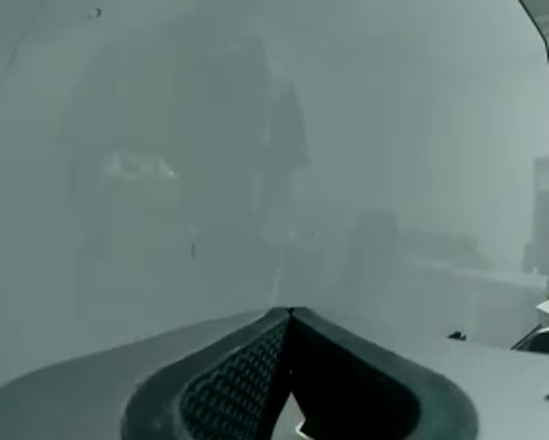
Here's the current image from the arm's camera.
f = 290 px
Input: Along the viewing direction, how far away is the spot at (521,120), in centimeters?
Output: 39.1 cm.
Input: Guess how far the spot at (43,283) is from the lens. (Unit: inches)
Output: 4.9 in.
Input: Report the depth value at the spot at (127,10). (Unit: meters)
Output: 0.126 m.
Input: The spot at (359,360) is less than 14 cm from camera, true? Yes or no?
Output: Yes.
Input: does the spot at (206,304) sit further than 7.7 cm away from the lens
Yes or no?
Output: Yes.
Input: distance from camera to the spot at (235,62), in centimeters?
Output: 15.9 cm.
